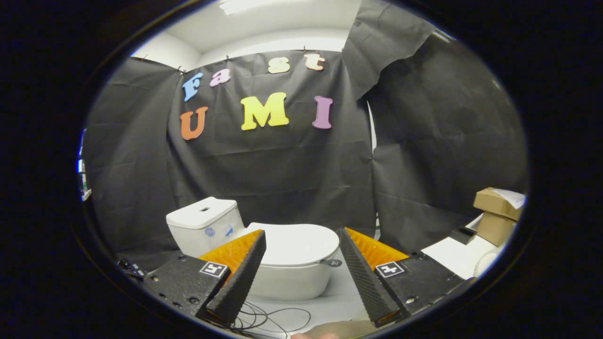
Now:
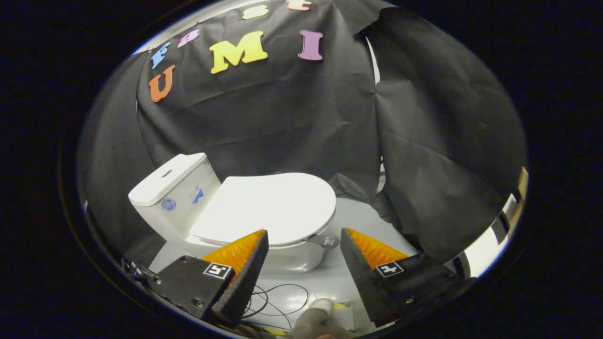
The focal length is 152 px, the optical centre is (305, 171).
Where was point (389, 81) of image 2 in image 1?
[383, 147]
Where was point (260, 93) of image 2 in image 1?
[280, 157]
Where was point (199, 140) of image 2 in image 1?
[220, 188]
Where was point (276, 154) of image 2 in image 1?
[288, 209]
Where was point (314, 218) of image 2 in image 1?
[324, 251]
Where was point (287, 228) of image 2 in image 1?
[305, 257]
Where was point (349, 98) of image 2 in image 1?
[351, 165]
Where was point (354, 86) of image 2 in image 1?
[355, 154]
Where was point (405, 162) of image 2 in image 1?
[395, 214]
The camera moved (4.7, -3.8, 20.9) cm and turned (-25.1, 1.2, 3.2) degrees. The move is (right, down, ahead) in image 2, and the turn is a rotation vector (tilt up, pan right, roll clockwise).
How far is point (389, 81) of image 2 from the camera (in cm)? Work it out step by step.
In image 1: (383, 147)
Lens distortion: too large to triangulate
Depth ≈ 56.1 cm
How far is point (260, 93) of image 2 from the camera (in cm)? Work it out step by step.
In image 1: (280, 157)
Lens distortion: too large to triangulate
Depth ≈ 83.7 cm
